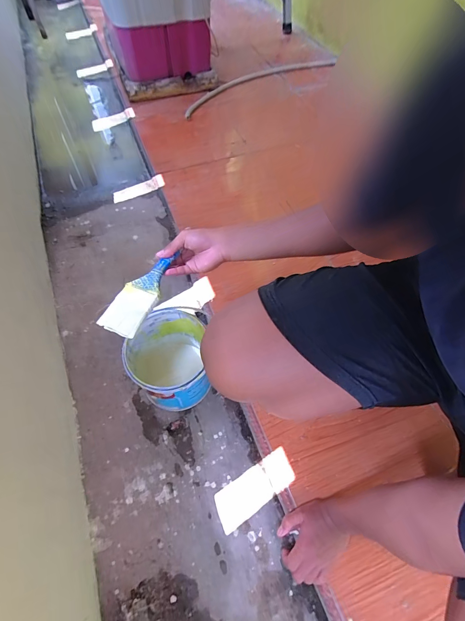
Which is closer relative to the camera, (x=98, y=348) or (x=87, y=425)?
(x=87, y=425)

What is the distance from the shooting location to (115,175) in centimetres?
126.3

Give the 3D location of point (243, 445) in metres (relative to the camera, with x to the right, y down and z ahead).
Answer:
(0.026, 0.313, 0.710)

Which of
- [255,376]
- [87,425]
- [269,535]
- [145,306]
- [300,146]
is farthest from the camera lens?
[300,146]

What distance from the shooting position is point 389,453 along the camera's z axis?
0.665 metres

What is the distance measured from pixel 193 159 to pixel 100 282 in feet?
2.070

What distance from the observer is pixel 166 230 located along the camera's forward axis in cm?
100.4

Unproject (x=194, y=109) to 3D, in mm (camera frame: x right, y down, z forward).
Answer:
(-169, -902, 1371)

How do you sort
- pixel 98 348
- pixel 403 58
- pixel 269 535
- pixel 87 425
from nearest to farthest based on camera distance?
pixel 269 535
pixel 87 425
pixel 98 348
pixel 403 58

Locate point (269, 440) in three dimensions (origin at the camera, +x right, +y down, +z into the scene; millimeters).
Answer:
(83, 289, 680)

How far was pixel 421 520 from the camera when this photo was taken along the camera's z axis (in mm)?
327

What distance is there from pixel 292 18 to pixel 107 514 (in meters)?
2.633

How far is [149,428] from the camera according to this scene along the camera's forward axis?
2.384ft

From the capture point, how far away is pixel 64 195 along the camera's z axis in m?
1.063

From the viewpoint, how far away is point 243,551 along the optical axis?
0.613 meters

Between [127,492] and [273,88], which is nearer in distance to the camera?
[127,492]

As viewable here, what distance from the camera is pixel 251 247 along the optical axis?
55.5 cm

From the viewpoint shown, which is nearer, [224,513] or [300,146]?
[224,513]

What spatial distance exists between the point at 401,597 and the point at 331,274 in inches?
23.91

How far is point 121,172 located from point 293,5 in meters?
1.613

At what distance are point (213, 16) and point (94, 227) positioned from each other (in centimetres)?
169.2

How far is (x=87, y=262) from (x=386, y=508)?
91.3 centimetres

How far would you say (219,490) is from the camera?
0.664 meters
